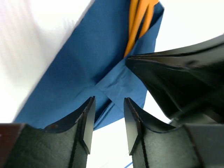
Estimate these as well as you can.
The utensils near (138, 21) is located 90 mm from the end effector's fingertips.
